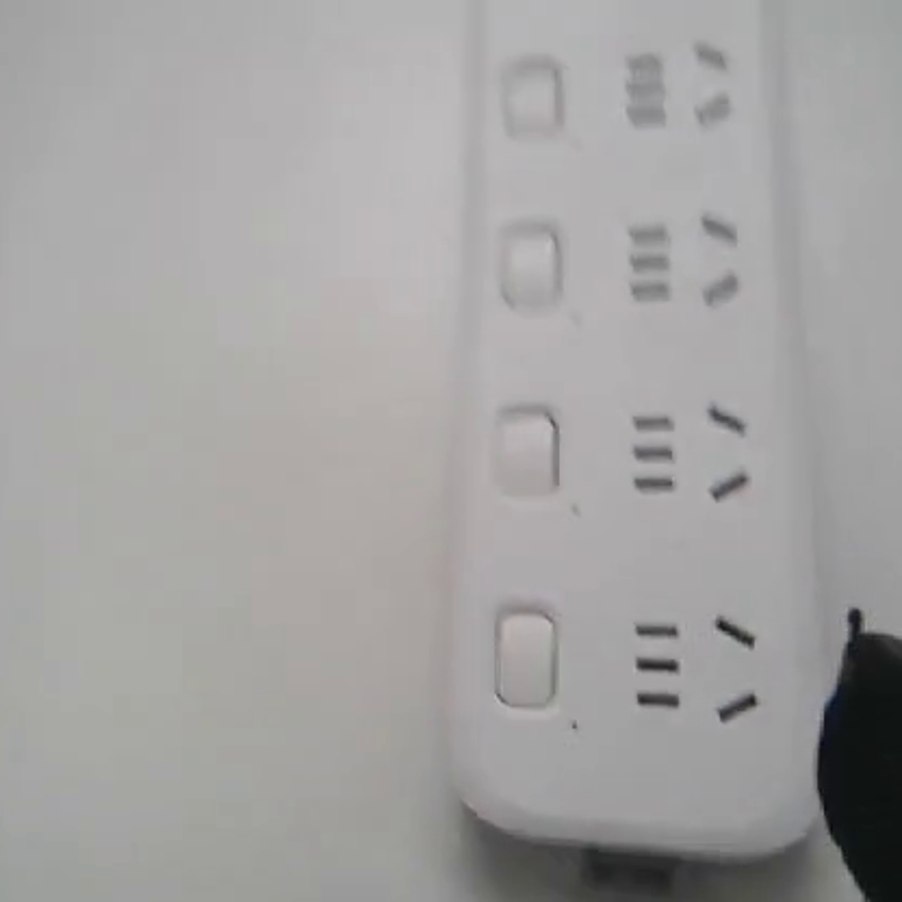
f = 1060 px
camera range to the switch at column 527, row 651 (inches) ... 8.1
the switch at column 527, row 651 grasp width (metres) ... 0.011
